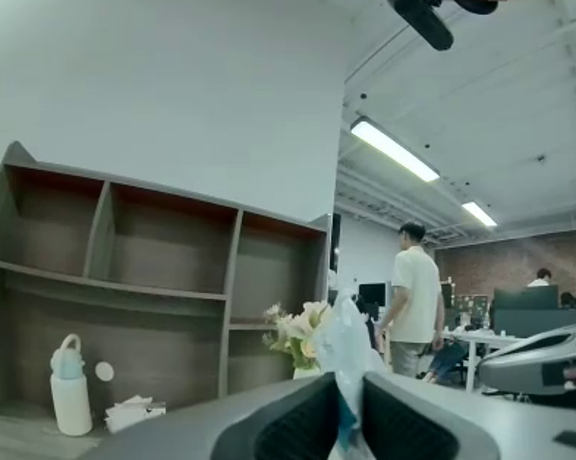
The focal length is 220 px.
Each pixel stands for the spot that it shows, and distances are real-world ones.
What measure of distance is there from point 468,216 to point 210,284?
458.1 centimetres

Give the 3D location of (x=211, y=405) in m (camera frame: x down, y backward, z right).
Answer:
(0.062, -0.067, -0.032)

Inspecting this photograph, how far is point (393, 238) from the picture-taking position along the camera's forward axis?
422.8 cm

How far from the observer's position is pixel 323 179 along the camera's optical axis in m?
0.827

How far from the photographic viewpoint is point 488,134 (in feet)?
5.442

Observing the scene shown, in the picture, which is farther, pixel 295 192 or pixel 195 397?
pixel 295 192

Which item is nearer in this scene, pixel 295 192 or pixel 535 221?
pixel 295 192

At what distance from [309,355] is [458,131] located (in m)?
2.603

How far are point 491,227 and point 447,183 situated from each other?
2.084 m

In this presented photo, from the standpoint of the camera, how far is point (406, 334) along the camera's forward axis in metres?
1.128

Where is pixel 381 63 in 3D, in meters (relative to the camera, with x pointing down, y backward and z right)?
(-1.372, -1.487, 0.663)

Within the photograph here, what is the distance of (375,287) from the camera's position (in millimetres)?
2961

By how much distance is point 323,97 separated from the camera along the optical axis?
934 millimetres

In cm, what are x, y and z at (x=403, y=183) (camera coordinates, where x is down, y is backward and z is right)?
(-73.6, -296.4, 167.2)

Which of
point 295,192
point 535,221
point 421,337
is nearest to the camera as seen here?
point 295,192

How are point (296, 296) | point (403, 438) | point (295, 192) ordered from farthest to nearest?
point (295, 192), point (296, 296), point (403, 438)

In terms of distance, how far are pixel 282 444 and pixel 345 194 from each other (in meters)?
3.778

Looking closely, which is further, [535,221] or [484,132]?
[535,221]

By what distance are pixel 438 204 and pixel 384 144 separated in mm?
2332

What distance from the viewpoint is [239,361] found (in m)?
0.570

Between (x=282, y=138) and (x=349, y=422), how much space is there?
0.829m

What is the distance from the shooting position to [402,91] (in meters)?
1.657

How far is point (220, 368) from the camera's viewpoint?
0.445m
